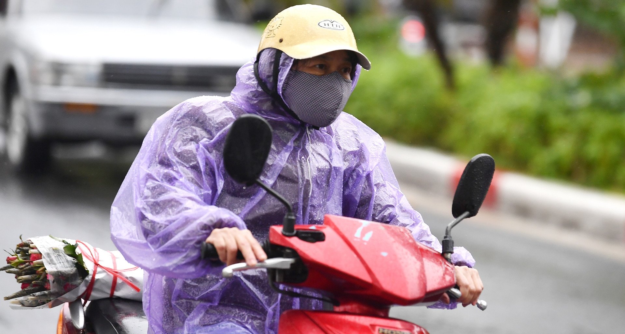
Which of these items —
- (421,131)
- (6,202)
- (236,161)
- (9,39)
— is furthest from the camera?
(421,131)

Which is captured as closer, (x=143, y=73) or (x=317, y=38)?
(x=317, y=38)

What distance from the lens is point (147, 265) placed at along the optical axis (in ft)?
15.4

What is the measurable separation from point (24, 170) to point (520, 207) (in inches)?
192

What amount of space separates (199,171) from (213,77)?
11.9 m

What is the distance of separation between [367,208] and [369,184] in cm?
8

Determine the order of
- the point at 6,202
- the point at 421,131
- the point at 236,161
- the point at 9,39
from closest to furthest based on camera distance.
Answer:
1. the point at 236,161
2. the point at 6,202
3. the point at 9,39
4. the point at 421,131

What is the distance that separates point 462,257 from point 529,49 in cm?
4141

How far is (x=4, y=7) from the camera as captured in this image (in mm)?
18844

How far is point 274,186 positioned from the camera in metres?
5.11

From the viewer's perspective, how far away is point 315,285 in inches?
171

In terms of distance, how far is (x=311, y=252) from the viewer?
4.11 m

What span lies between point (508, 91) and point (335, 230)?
1631 centimetres

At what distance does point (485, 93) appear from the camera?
21.0 metres

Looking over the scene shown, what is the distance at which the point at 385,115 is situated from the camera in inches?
899

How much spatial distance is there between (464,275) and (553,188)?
40.9ft

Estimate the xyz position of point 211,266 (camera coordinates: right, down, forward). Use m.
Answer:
(-0.26, 0.26, 4.54)

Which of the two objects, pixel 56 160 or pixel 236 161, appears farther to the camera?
pixel 56 160

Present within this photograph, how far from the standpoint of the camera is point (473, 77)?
22.9 m

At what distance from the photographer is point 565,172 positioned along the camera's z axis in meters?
18.1

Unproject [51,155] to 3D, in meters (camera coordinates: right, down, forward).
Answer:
(-2.60, -0.12, 17.36)

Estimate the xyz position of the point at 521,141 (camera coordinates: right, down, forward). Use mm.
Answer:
(2247, -273, 18734)
